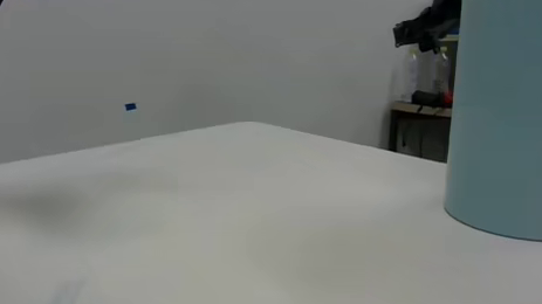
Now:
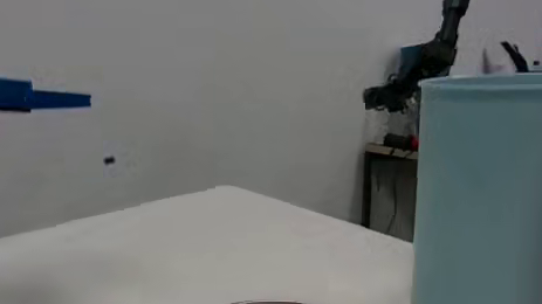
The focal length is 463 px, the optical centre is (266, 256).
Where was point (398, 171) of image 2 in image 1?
[425, 130]
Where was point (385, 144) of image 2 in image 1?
[413, 102]
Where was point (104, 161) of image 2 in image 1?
[125, 107]
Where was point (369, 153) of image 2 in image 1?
[395, 111]
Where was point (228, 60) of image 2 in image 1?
[253, 4]
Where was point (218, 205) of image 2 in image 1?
[240, 135]
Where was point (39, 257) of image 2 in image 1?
[56, 173]
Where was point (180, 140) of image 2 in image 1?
[202, 88]
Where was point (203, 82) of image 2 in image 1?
[226, 27]
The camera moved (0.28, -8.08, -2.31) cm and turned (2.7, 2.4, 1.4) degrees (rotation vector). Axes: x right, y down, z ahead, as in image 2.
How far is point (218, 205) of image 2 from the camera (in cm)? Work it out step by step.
Same point in image 1: (240, 135)
Lens distortion: small
Corrected for the turn = (240, 135) rotated by (-2.7, -2.4, -1.4) degrees = (218, 159)
Shift in y = 159 − 205 = -46 px
Pixels from centre = 159 − 256 = -97 px
Depth = (focal length × move down − pixels from centre × move ahead) ÷ shift = (463 × (-8.08) − (-97) × (-2.31)) ÷ (-46) = (-3741.04 − 224.07) ÷ (-46) = -3965.11 ÷ (-46) = 86.2 cm
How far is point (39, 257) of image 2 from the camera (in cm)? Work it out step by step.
Same point in image 1: (56, 173)
Lens distortion: small
Corrected for the turn = (56, 173) rotated by (-2.7, -2.4, -1.4) degrees = (32, 199)
Shift in y = 199 − 257 = -58 px
Pixels from centre = 199 − 256 = -57 px
Depth = (focal length × move down − pixels from centre × move ahead) ÷ shift = (463 × (-8.08) − (-57) × (-2.31)) ÷ (-58) = (-3741.04 − 131.67) ÷ (-58) = -3872.71 ÷ (-58) = 66.8 cm
